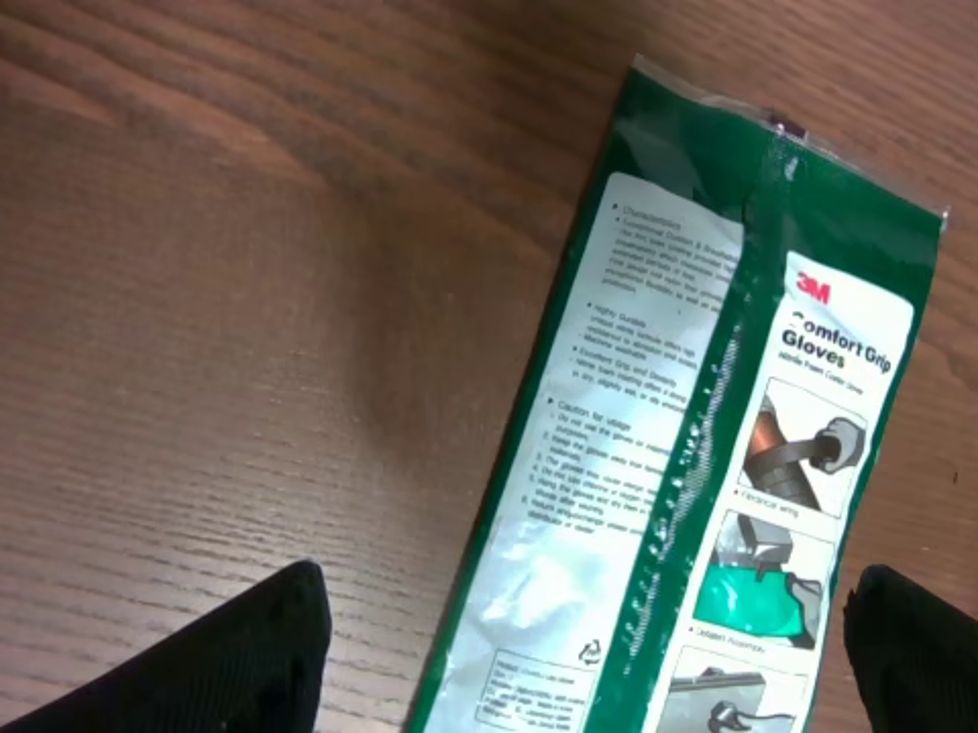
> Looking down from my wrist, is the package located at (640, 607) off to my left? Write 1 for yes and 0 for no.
0
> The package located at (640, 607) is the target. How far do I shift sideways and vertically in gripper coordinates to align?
0.019 m to the right, 0.094 m down
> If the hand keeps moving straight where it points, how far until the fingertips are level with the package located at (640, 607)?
~0.089 m
